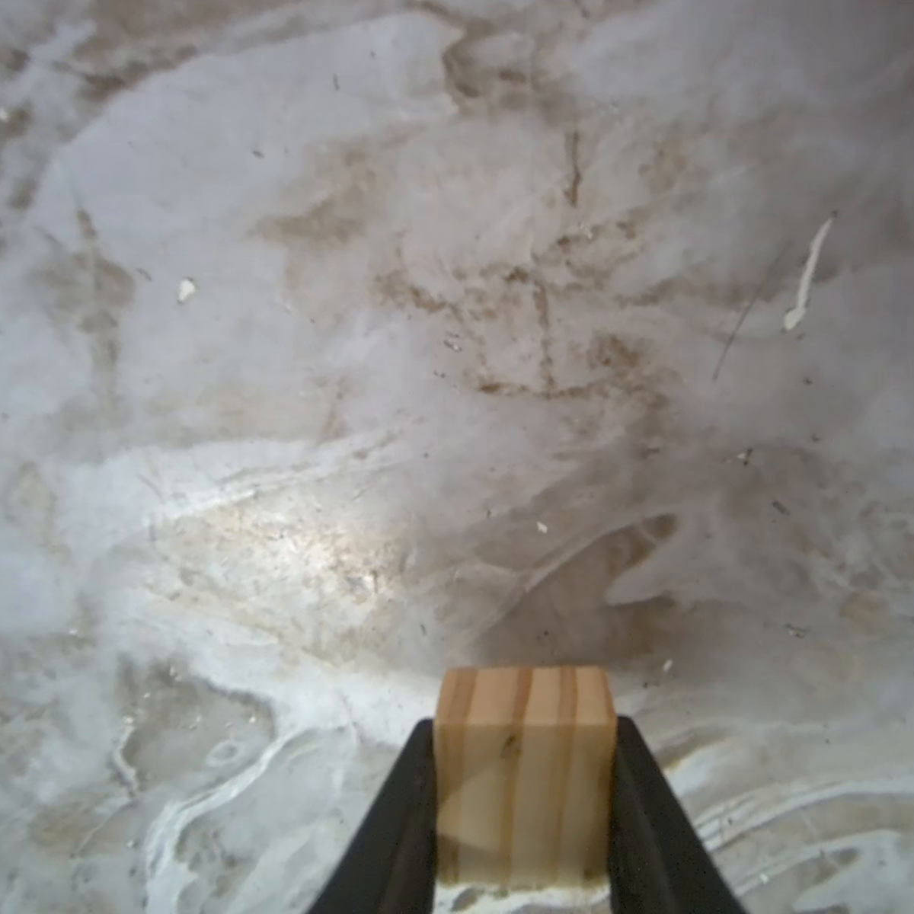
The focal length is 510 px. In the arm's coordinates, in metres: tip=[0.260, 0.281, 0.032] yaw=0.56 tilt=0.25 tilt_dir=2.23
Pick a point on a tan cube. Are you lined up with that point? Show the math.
Tan cube: pixel (522, 721)
Where the gripper would land: (518, 746)
Offset right in the picture ~ 0.001 m
Offset up in the picture ~ 0.011 m
Picture right, in the arm's axes = (cos(yaw), sin(yaw)) = (cos(0.56), sin(0.56)) = (0.847, 0.531)
Picture up, in the arm's axes = (-sin(yaw), cos(yaw)) = (-0.531, 0.847)
Move = offset right * picture right + offset up * picture up = 0.001 * (0.847, 0.531) + 0.011 * (-0.531, 0.847) = (-0.005, 0.010) m
Target = tip + move = (0.260, 0.281) + (-0.005, 0.010) = (0.255, 0.291) m
Length of the move = sqrt((-0.005)**2 + 0.010**2) = 0.011 m
Lined up (within 0.02 m)? 0.011 < 0.02, so yes
